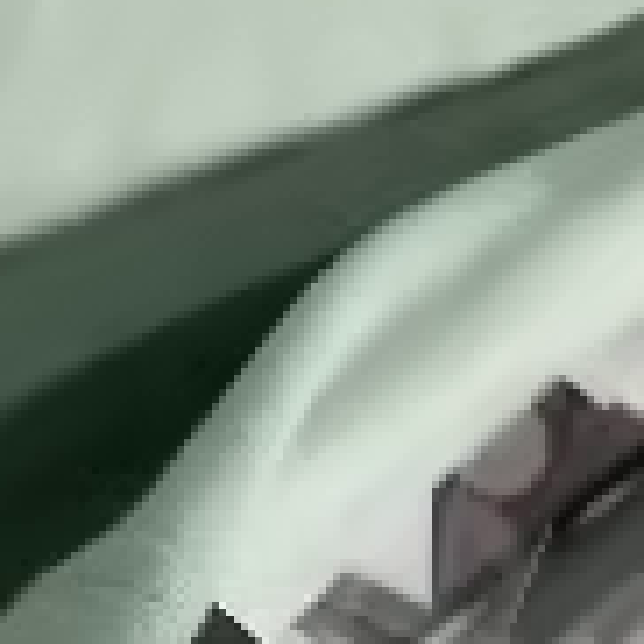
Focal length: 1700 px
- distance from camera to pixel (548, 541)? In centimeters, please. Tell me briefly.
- The range from the camera to pixel (548, 541) is 54.2 centimeters.
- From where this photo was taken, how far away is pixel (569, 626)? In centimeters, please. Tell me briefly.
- Pixel (569, 626) appears at a camera distance of 56.6 centimeters.
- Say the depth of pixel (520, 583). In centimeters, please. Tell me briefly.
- Pixel (520, 583) sits 53.8 centimeters from the camera.
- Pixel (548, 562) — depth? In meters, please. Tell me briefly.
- The distance from the camera to pixel (548, 562) is 0.548 meters.
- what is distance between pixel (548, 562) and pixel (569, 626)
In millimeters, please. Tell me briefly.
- The actual distance between pixel (548, 562) and pixel (569, 626) is close to 31 millimeters.
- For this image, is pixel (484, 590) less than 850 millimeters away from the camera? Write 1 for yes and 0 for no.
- 1
